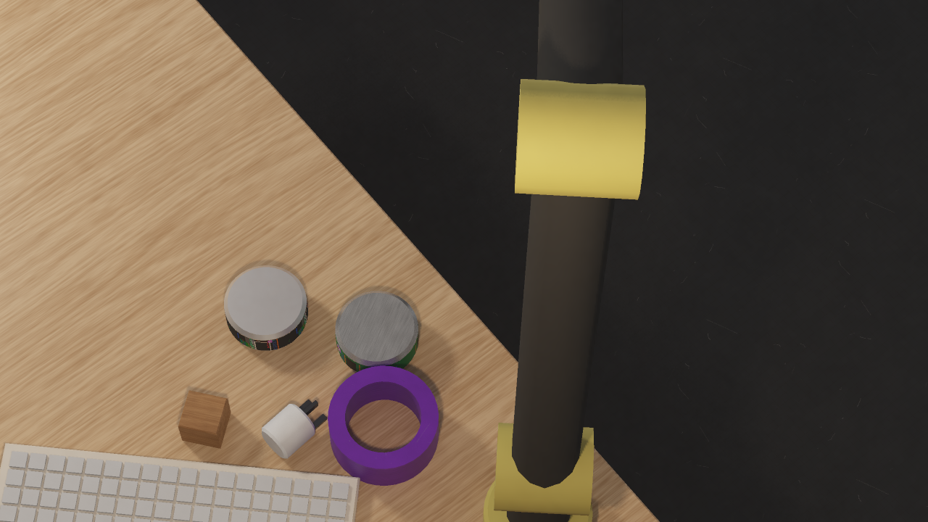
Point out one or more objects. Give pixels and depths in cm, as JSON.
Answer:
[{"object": "block", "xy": [204, 419], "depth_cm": 213.7}, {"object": "plug", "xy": [291, 428], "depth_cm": 213.4}]

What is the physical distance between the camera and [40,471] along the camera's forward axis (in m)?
2.139

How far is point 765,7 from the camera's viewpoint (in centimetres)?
332.4

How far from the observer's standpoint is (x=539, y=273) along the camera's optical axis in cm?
165.7

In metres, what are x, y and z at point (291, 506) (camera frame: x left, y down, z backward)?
(0.170, 0.243, -2.122)

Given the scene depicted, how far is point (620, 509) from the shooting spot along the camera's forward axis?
2.143 metres

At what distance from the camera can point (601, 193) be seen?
5.008 feet

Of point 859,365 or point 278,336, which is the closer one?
point 278,336

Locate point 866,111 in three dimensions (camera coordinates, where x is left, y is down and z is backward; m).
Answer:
(-0.609, -0.226, -3.245)

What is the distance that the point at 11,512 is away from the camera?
6.944ft

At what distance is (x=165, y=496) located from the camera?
6.974ft

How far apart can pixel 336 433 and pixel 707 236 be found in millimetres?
1151

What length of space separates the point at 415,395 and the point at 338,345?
10.5 centimetres

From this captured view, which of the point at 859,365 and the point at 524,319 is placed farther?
the point at 859,365

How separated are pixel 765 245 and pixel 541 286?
1522 millimetres

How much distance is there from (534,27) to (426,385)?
1.262 m

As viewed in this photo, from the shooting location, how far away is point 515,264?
10.252 ft

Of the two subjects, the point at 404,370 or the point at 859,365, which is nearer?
the point at 404,370
